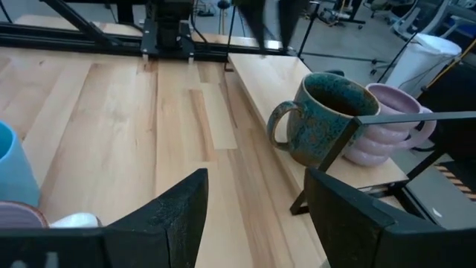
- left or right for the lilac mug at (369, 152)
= right
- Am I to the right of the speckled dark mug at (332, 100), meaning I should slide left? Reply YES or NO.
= NO
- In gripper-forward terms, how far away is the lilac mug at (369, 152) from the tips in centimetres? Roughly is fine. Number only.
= 23
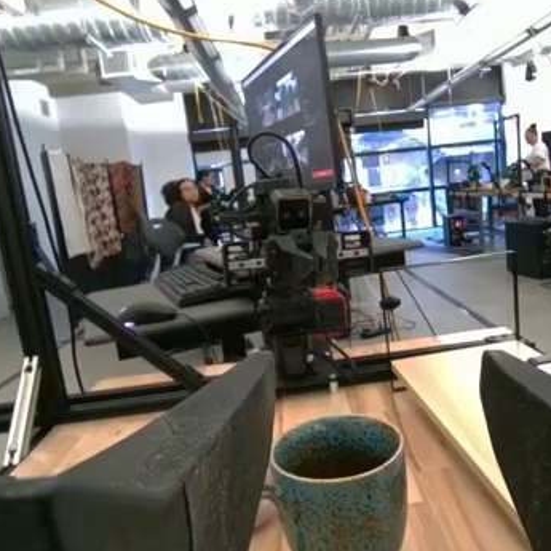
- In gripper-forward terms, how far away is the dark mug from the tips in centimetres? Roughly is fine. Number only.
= 26
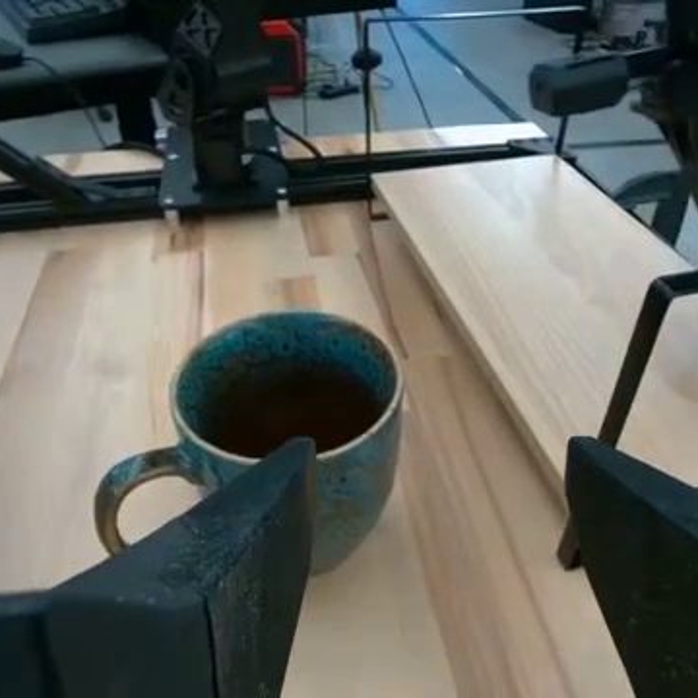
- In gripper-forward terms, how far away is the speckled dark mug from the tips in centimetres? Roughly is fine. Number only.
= 20
